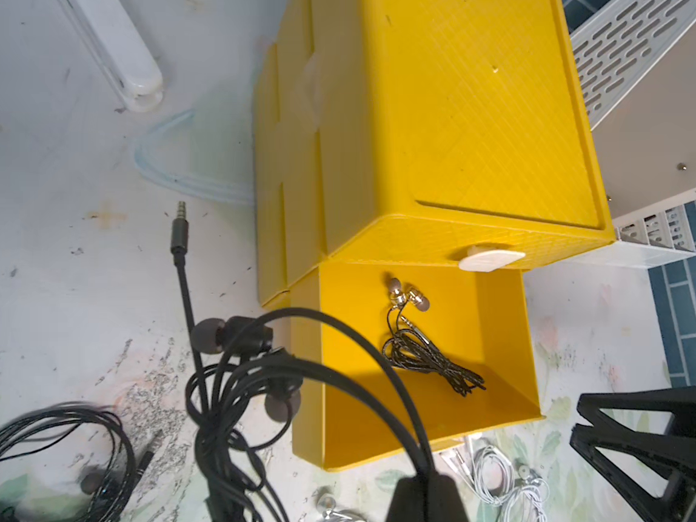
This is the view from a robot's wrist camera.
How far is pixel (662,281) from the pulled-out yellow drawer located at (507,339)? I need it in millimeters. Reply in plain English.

Measured in 3D, the distance from pixel (662,281) to the pulled-out yellow drawer located at (507,339) is 582 millimeters.

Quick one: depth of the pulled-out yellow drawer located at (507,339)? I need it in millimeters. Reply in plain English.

From the viewpoint of this photo, the pulled-out yellow drawer located at (507,339) is 336 millimeters away.

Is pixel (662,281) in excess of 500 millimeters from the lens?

yes

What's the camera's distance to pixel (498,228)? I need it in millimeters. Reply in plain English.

The z-distance from the camera to pixel (498,228) is 211 millimeters.

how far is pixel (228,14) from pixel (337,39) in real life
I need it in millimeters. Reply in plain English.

The vector from pixel (337,39) to pixel (228,14) has a length of 251 millimeters.

